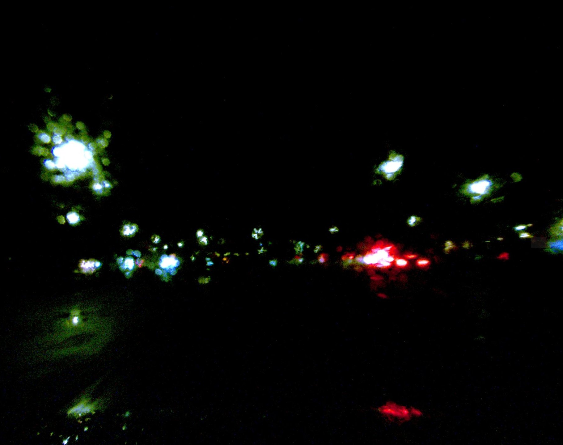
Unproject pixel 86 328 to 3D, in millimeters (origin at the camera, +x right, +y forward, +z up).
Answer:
(-4688, 5914, -2502)

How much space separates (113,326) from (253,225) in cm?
5613

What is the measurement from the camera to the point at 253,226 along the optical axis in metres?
62.1

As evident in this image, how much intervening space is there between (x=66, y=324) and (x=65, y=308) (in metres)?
2.84

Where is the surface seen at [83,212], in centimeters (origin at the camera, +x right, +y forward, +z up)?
(-1658, 2184, 99)

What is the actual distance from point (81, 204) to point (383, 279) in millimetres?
29061

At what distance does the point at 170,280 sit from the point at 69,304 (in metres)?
10.2

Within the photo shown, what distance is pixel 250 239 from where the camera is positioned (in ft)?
206

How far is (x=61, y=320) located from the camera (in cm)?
670

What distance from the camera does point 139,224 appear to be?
18.5 m

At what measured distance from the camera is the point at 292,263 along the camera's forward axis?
3626 cm

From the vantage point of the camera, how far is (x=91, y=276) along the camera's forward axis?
23.0 meters

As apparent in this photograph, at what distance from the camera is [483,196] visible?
53.5 ft

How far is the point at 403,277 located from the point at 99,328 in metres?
9.45

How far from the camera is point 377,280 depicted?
10040mm

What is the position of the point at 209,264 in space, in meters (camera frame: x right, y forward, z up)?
(-9.63, 36.04, -5.45)

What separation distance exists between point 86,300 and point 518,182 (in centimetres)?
2049

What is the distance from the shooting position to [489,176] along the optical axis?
53.5 feet
